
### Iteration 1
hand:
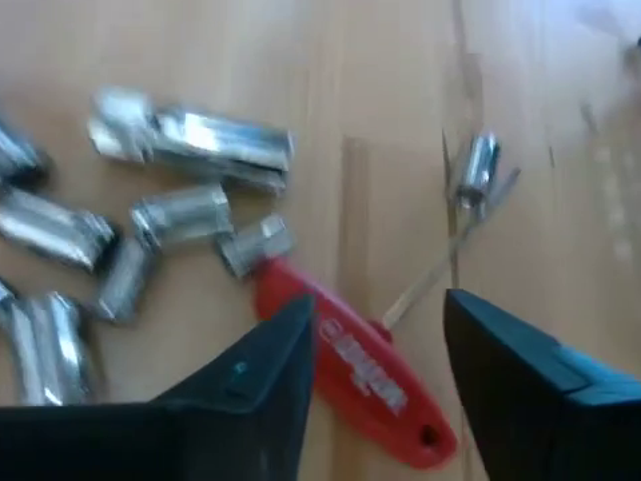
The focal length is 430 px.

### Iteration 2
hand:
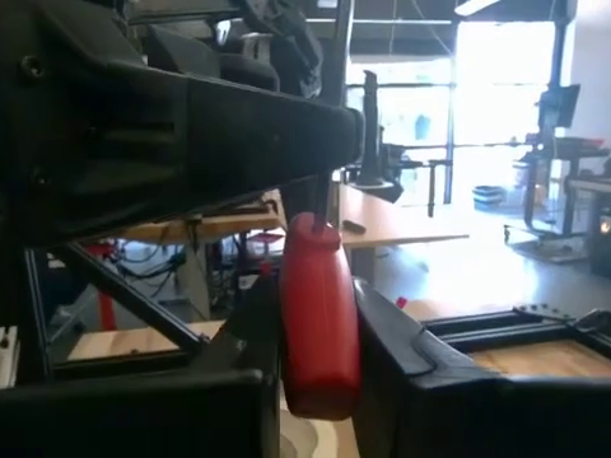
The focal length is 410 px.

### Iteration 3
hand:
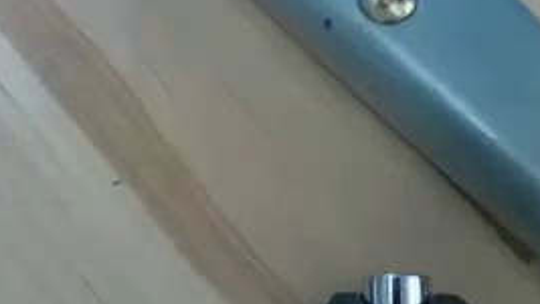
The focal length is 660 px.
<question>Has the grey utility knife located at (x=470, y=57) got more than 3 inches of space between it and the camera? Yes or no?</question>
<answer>Yes.</answer>
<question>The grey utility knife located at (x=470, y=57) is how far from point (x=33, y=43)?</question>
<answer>Around 3.1 inches.</answer>
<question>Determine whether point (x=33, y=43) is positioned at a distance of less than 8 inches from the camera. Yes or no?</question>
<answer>Yes.</answer>
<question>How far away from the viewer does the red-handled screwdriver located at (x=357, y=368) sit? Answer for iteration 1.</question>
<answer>Around 4.8 inches.</answer>
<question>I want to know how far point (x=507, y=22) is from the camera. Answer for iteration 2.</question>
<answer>Around 166.5 inches.</answer>
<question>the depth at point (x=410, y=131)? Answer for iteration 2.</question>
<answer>Around 180.8 inches.</answer>
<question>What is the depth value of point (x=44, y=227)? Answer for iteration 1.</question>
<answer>Around 4.6 inches.</answer>
